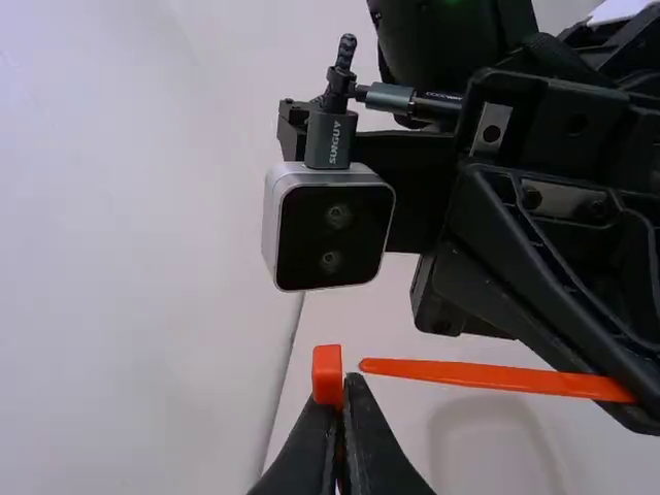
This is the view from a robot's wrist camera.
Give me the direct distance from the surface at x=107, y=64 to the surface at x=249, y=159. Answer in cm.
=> 37.8 centimeters
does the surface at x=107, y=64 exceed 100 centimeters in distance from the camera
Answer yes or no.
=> No
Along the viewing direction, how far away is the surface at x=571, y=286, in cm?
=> 10.0 centimeters
